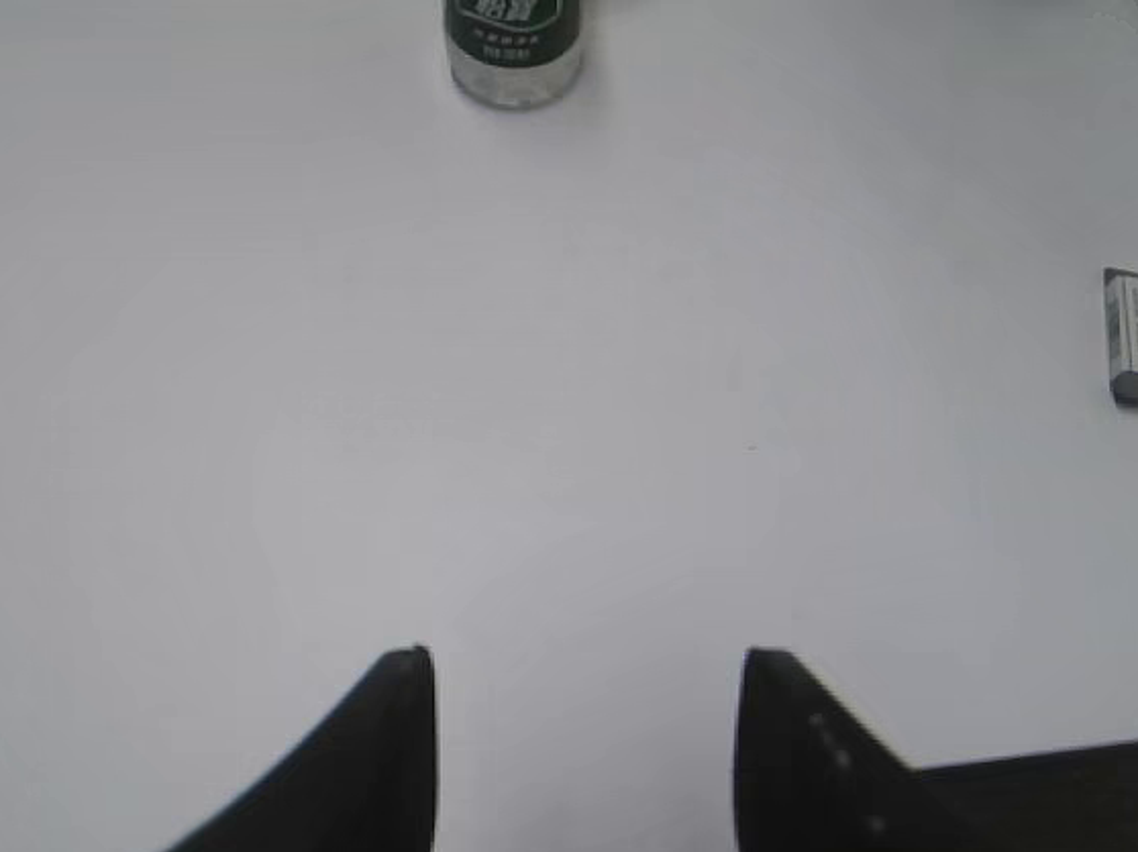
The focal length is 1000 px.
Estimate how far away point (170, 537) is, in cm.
34.0
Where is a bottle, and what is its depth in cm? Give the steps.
Pixel: (514, 49)
Edge pixels: (449, 54), (580, 54)
Size in the image = 580 − 449 = 131 px
True size ≈ 5.4 cm
Depth = focal length × true size / size in the image = 1000 × 5.4 / 131 = 41.2 cm
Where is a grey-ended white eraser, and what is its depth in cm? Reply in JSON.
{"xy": [1130, 294], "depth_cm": 39.1}
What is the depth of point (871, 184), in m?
0.423
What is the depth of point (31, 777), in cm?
30.4
